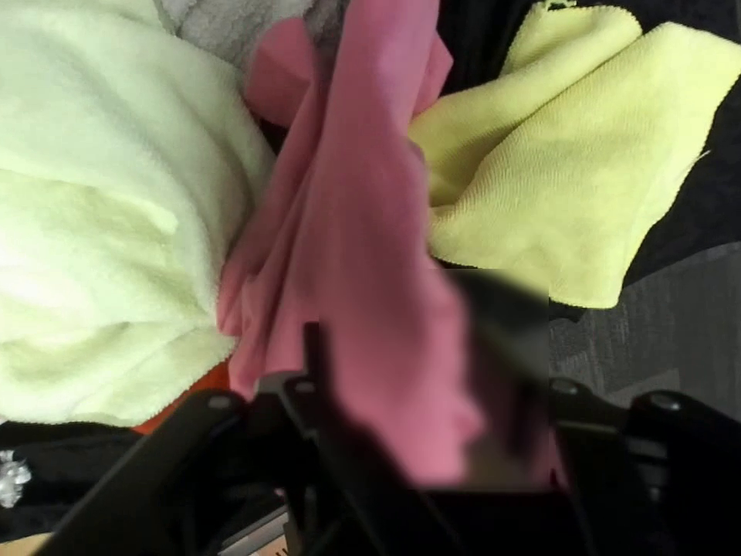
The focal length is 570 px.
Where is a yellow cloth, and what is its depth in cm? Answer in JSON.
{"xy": [562, 147], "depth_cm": 26.2}
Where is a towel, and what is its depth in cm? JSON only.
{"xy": [27, 292], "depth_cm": 24.6}
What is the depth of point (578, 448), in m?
0.10
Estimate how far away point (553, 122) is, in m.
0.26
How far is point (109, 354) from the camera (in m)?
0.25
